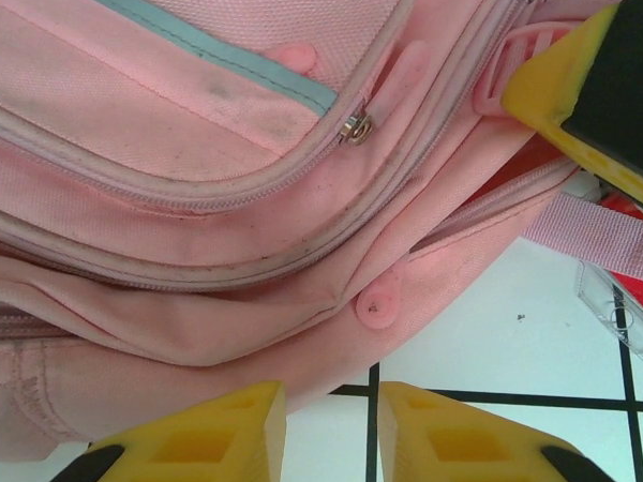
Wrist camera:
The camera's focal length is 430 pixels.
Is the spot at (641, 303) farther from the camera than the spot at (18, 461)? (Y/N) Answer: Y
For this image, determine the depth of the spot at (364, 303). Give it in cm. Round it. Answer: 15 cm
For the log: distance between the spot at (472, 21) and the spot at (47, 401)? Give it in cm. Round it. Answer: 19 cm
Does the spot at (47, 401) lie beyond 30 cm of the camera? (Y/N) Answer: N
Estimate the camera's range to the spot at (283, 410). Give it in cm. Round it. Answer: 9 cm
